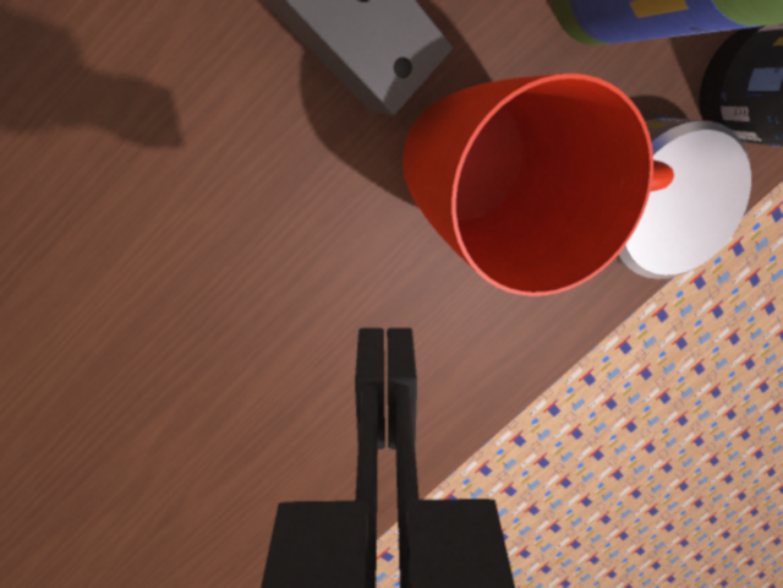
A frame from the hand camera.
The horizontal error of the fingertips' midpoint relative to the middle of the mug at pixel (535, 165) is 0.079 meters.
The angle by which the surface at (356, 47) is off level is 0 deg.
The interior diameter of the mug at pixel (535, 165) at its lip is 0.075 meters.
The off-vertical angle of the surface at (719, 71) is 0 deg.
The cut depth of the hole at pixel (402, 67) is 0.006 meters.
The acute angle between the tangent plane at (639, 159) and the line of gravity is 0 deg.
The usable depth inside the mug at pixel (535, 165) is 0.088 meters.
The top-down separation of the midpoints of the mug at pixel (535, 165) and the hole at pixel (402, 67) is 0.062 meters.
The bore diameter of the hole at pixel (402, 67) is 0.007 meters.
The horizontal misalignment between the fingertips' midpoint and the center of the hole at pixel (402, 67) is 0.077 meters.
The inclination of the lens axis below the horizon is 64 deg.
